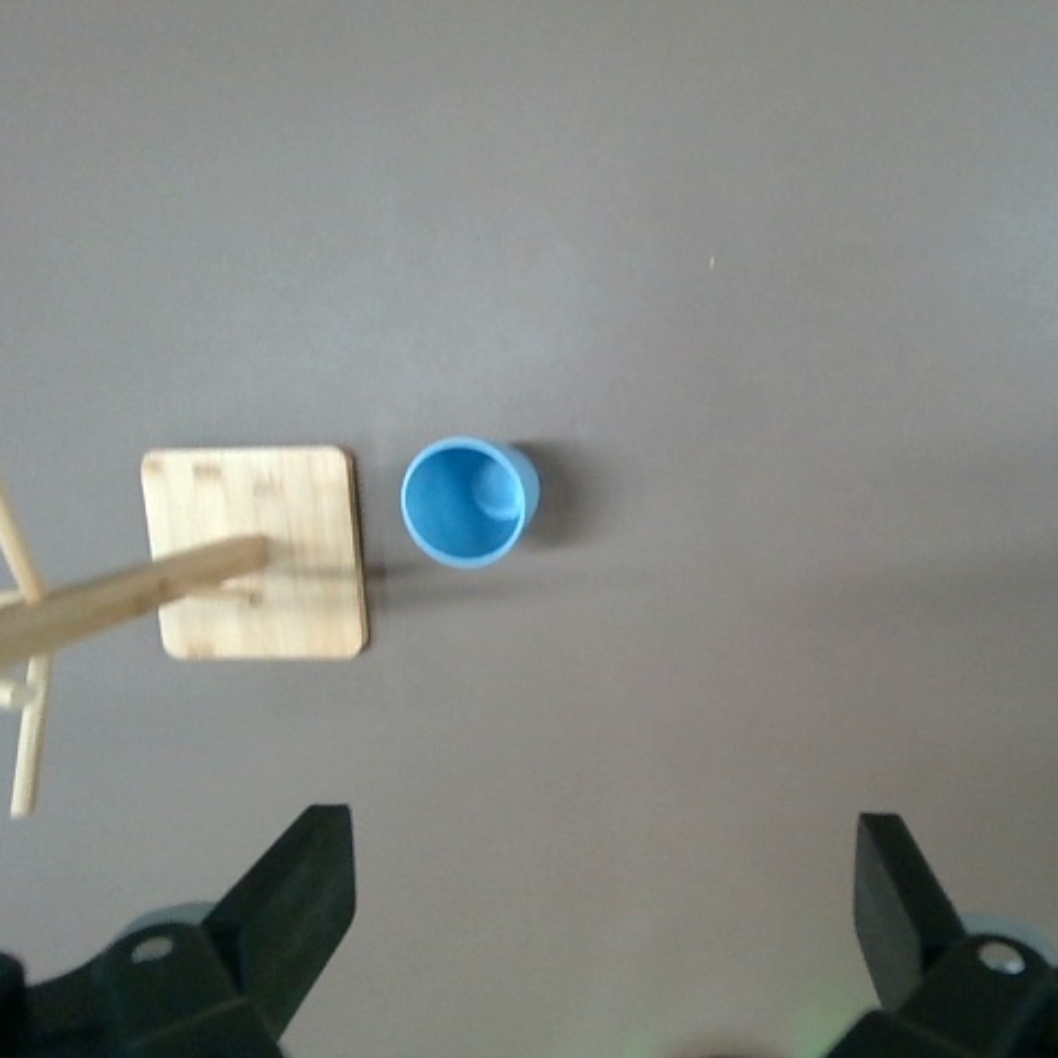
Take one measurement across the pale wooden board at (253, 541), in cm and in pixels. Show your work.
Real size ≈ 16.1 cm
Edge pixels: (251, 448), (257, 657)
Size in pixels = √((257 − 251)² + (657 − 448)²) = 209 px
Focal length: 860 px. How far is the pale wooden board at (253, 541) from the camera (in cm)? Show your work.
Depth = focal length × real size / size in pixels = 860 × 16.1 / 209 = 66.2 cm
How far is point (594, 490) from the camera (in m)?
0.630
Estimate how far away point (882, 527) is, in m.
0.622
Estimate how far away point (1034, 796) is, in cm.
64.9
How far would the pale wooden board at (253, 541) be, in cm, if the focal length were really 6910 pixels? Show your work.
Depth = focal length × real size / size in pixels = 6910 × 16.1 / 209 = 532.3 cm
